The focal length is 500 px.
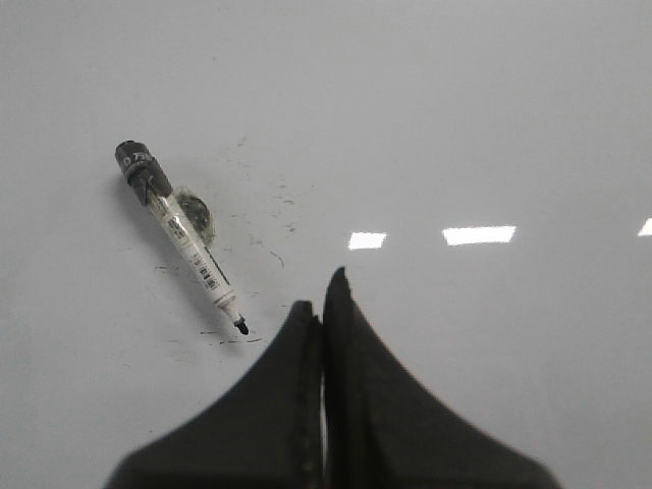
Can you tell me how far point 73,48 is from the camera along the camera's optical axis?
0.34m

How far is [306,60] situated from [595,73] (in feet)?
0.65

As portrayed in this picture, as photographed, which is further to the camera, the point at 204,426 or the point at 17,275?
the point at 17,275

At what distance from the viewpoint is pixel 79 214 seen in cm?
32.5

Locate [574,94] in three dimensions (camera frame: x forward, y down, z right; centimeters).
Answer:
(34.2, -8.7, 16.8)

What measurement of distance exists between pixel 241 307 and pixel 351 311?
0.22 metres

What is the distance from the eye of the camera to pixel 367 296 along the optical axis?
0.33m

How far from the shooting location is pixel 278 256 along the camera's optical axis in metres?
0.33

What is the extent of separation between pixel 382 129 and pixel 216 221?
4.98 inches

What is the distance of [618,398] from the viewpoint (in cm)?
31.8

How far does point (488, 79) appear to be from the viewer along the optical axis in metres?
0.34

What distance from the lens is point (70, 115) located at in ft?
1.09

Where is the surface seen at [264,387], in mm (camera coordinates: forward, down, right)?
(81, 27, -10)

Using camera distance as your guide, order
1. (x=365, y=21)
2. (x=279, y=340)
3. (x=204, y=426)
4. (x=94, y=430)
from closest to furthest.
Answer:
(x=204, y=426) < (x=279, y=340) < (x=94, y=430) < (x=365, y=21)

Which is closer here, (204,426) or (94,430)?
(204,426)

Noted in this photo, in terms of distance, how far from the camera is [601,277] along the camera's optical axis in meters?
0.33

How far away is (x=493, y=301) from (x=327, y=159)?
0.14m

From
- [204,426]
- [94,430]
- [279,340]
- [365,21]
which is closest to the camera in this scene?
[204,426]

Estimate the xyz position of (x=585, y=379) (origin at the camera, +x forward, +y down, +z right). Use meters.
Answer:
(0.320, 0.100, 0.164)

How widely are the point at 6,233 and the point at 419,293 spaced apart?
0.27m

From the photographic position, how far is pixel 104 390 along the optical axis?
1.036 ft

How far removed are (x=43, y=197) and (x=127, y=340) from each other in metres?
0.11
